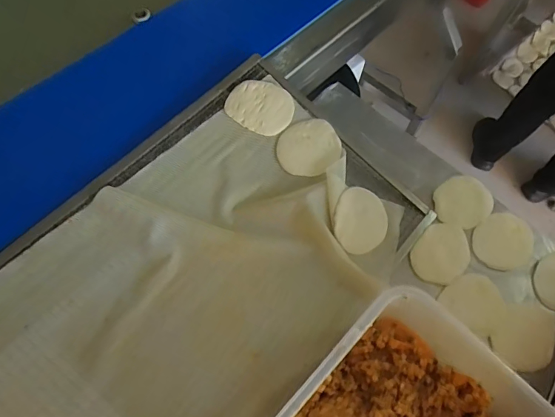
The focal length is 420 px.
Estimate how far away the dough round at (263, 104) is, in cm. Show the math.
Opposite edges: (223, 107), (295, 107)
Real span ≈ 11.3 cm
Apparent span = 295 - 223 = 72 px
Distance = focal length × real span / apparent span = 420 × 11.3 / 72 = 65.9 cm
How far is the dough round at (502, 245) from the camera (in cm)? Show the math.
Opposite edges: (471, 241), (534, 241)
Real span ≈ 10.0 cm
Apparent span = 534 - 471 = 63 px
Distance = focal length × real span / apparent span = 420 × 10.0 / 63 = 66.7 cm
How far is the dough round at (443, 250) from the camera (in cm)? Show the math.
Opposite edges: (439, 222), (439, 285)
Real span ≈ 9.7 cm
Apparent span = 285 - 222 = 63 px
Distance = focal length × real span / apparent span = 420 × 9.7 / 63 = 64.7 cm
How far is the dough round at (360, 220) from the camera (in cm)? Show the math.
Opposite edges: (357, 186), (357, 255)
Real span ≈ 10.4 cm
Apparent span = 255 - 186 = 69 px
Distance = focal length × real span / apparent span = 420 × 10.4 / 69 = 63.3 cm
